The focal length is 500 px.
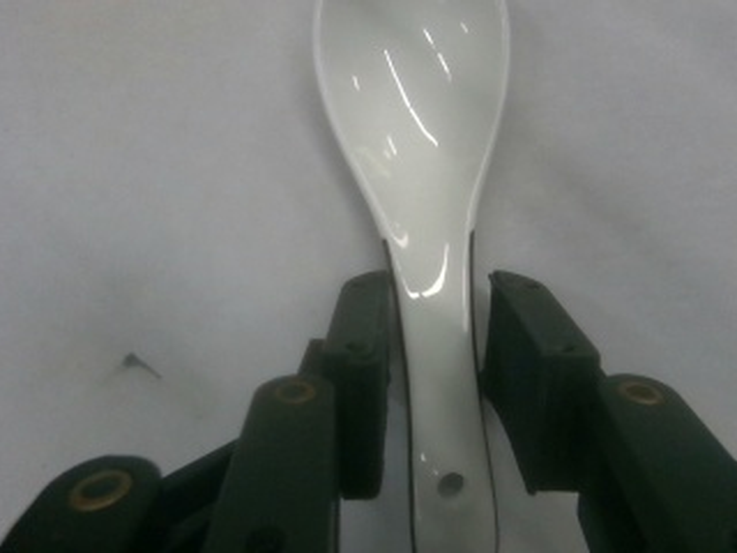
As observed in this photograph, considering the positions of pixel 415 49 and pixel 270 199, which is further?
pixel 270 199

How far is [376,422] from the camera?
7.0 cm

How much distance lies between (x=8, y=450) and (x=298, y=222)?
82mm

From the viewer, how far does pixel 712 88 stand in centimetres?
11.9

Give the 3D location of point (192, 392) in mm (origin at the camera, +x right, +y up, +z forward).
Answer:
(-39, -26, 115)

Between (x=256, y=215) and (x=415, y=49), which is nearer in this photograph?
(x=415, y=49)

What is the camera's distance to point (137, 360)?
116mm

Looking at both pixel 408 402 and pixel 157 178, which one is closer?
pixel 408 402

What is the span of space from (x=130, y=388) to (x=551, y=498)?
0.312 ft

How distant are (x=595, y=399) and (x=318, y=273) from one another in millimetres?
69

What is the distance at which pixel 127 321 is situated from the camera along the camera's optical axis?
0.386 ft

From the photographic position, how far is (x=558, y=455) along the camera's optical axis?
0.07 metres

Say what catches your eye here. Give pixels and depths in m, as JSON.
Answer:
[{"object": "white ceramic spoon", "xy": [415, 104], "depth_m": 0.095}]

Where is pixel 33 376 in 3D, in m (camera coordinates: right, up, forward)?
(-0.076, -0.023, 0.117)

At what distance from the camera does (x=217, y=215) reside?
4.74 inches

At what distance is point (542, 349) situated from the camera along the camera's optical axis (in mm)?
69

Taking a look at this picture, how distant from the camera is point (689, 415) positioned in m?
0.06

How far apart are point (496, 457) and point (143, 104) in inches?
4.50
